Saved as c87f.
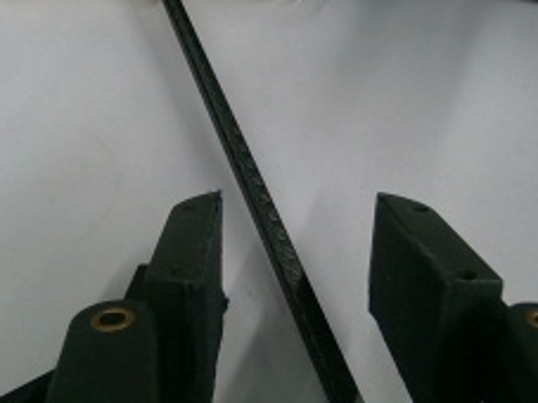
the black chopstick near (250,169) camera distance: 13.1 cm
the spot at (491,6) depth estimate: 19.5 cm
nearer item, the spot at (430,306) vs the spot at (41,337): the spot at (430,306)
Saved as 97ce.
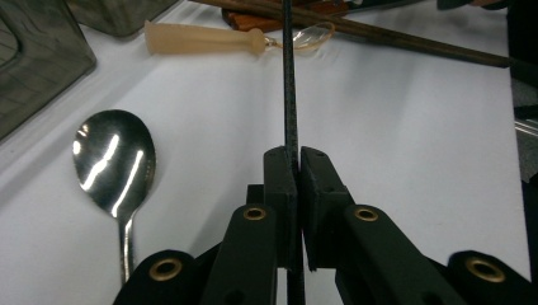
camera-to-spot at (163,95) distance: 16.9 cm
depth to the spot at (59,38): 14.8 cm
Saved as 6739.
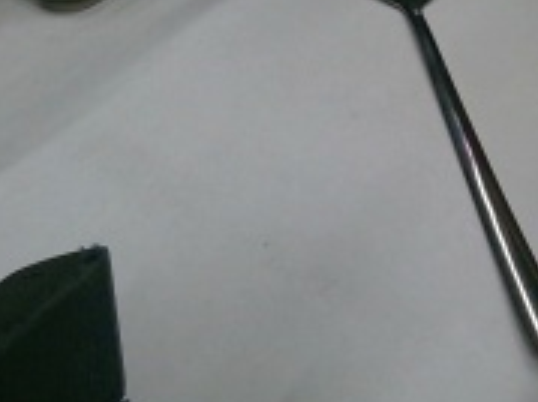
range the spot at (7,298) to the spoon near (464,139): 13.3 cm
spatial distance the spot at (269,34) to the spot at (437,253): 9.5 cm
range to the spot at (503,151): 17.6 cm
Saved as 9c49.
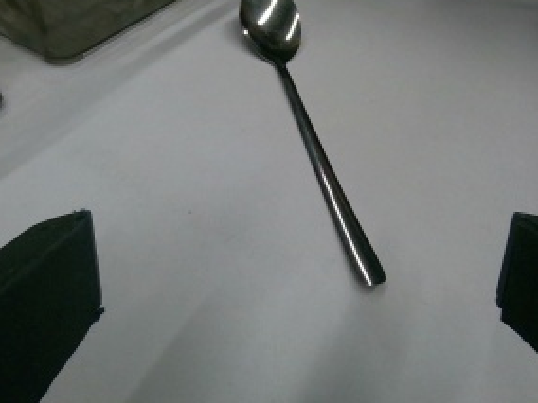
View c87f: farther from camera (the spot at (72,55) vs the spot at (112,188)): the spot at (72,55)
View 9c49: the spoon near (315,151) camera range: 18.2 cm
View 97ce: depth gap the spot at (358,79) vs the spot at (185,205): 5.6 cm
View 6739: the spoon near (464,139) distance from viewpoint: 17.6 cm
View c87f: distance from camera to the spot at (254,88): 15.5 cm
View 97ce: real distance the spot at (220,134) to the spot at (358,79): 10.3 cm
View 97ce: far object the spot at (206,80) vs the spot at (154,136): the spot at (206,80)
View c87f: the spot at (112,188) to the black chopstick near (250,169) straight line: 3.5 cm
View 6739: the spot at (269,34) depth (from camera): 21.0 cm
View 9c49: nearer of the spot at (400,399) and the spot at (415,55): the spot at (400,399)
